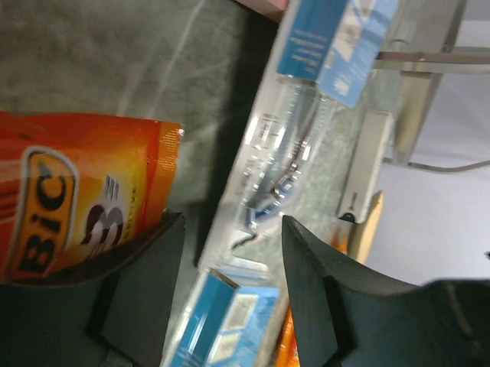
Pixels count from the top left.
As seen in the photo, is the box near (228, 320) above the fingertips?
No.
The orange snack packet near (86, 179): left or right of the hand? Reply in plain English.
For alignment with the orange snack packet near (86, 179), the direction of travel is left.
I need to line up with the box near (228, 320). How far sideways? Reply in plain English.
The off-center distance of the box near (228, 320) from the gripper centerline is 0.3 centimeters left.
